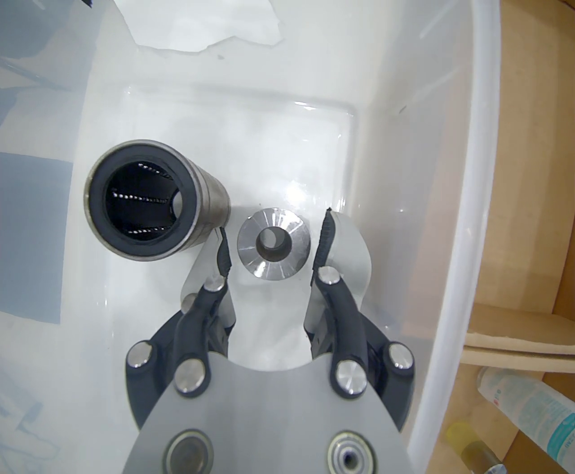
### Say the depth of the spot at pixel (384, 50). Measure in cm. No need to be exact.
The camera is 10 cm from the spot at pixel (384, 50).

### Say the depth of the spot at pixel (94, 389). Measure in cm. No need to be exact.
The camera is 16 cm from the spot at pixel (94, 389).

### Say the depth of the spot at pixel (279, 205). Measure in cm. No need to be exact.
The camera is 16 cm from the spot at pixel (279, 205).

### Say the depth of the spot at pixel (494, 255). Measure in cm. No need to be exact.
The camera is 17 cm from the spot at pixel (494, 255).

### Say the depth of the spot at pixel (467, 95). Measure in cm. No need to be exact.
The camera is 7 cm from the spot at pixel (467, 95).

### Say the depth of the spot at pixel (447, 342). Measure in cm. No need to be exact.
The camera is 7 cm from the spot at pixel (447, 342).

